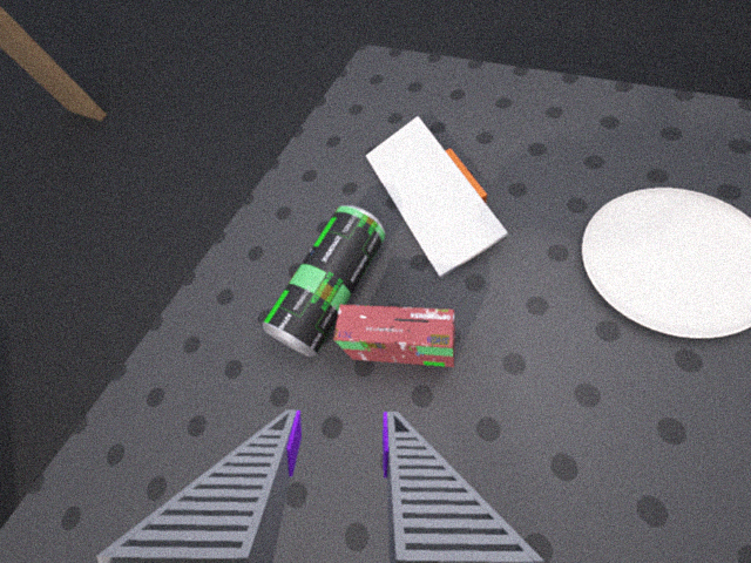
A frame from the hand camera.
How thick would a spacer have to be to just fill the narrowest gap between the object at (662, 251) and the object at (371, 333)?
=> Approximately 119 mm.
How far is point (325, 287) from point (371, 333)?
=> Approximately 63 mm.
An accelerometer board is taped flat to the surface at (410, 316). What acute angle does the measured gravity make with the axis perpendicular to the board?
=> Approximately 0°.
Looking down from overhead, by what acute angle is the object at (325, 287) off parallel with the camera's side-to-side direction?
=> Approximately 61°.
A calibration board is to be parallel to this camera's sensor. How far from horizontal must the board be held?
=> Approximately 29°.
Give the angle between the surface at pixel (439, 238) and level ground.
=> Approximately 16°.
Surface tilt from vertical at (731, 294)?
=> Approximately 90°.
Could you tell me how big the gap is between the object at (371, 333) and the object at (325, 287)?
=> Approximately 13 mm.
